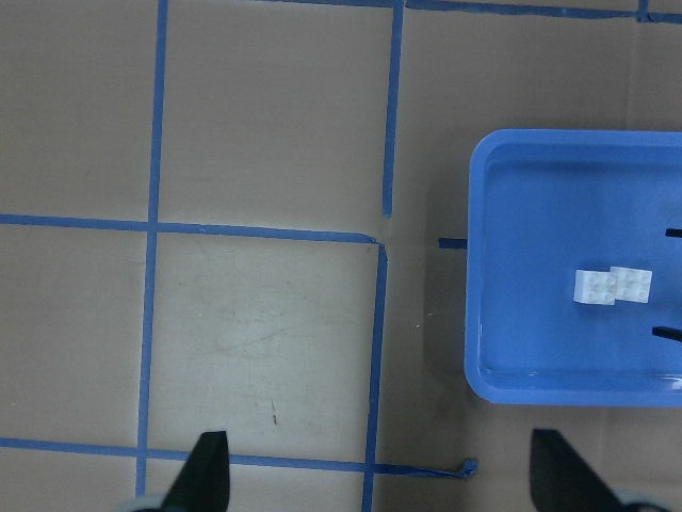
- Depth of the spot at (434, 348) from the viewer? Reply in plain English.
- 0.515 m from the camera.
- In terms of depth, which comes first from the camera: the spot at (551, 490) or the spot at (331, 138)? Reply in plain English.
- Closer: the spot at (551, 490)
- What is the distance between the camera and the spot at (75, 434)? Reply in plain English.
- Roughly 0.528 m.
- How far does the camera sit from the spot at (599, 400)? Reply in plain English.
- Close to 0.486 m.
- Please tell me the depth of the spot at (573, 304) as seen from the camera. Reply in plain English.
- It's 0.509 m away.
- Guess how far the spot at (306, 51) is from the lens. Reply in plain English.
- Around 0.508 m.
